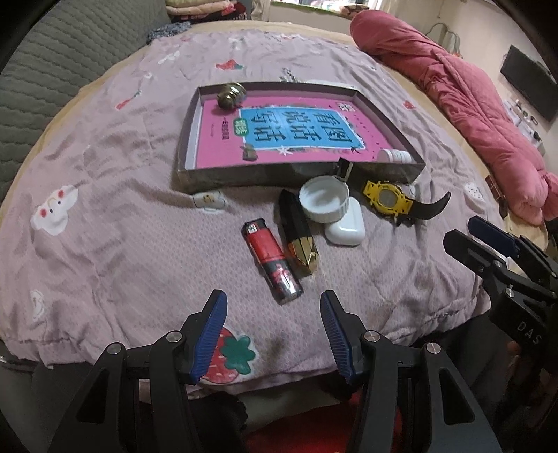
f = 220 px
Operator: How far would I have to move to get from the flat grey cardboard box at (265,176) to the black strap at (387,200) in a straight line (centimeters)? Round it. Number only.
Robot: 14
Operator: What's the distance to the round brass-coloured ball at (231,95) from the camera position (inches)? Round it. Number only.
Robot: 10
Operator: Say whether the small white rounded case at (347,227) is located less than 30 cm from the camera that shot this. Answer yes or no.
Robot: Yes
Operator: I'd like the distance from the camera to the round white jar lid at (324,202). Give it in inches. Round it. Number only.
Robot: 8
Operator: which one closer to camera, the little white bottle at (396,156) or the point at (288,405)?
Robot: little white bottle at (396,156)
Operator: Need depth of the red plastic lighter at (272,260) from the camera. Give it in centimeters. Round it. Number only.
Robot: 18
